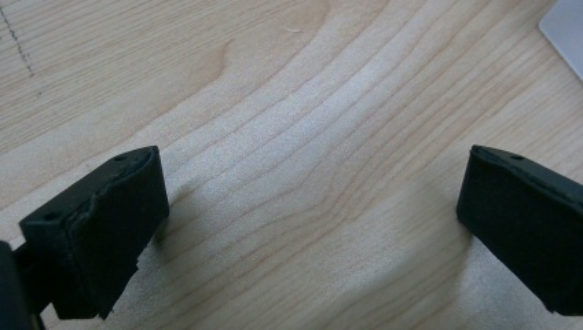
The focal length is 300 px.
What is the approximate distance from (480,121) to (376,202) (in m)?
0.05

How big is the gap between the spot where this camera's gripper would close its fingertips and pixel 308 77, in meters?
0.04

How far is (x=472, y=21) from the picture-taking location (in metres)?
0.13

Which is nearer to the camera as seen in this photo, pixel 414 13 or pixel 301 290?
pixel 301 290

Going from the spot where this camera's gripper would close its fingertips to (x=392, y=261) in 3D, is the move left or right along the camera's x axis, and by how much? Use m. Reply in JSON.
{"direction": "right", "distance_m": 0.020}

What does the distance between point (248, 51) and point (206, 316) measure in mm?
95

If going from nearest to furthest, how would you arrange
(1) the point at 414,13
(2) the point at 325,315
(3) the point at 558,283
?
(3) the point at 558,283
(2) the point at 325,315
(1) the point at 414,13

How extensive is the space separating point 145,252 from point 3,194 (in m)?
0.05

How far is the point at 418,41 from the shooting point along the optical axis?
0.400 ft

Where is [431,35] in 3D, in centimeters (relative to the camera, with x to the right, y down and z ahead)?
(5.8, -5.4, 12.4)

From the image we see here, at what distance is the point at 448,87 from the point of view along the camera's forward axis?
114 millimetres

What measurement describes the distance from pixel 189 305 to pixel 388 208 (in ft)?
0.22

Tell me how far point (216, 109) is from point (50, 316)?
7.5 cm

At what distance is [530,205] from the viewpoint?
2.48 inches

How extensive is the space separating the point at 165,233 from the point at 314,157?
5.3 centimetres

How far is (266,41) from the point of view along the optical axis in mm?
121

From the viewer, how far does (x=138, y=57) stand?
0.12 metres

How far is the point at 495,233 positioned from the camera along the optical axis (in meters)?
0.07

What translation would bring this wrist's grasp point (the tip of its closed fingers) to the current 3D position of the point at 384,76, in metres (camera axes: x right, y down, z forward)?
(0.026, -0.036, 0.003)

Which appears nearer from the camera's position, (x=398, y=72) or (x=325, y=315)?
(x=325, y=315)

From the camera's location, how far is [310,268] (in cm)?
8.8

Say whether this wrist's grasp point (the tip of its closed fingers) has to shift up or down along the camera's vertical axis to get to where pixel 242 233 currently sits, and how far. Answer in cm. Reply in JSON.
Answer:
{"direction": "down", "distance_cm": 1.9}

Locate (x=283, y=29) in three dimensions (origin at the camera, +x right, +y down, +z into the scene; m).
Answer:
(-0.003, -0.056, 0.124)

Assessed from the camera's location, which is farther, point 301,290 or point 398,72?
point 398,72

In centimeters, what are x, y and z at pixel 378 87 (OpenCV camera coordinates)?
(3.3, -3.0, 11.3)

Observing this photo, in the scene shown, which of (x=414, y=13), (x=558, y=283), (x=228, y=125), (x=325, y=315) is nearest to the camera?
(x=558, y=283)

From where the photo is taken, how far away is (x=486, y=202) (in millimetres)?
74
